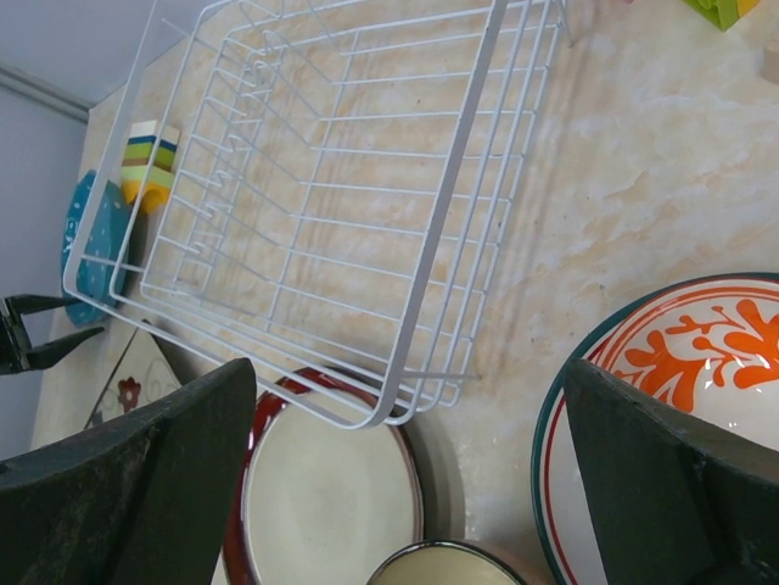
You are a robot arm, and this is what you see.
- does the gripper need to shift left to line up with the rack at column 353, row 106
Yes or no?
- Yes
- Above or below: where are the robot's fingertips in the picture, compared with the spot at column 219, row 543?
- Above
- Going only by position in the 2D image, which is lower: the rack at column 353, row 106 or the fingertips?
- The fingertips
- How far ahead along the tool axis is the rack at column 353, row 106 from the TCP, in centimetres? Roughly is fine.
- 36 cm
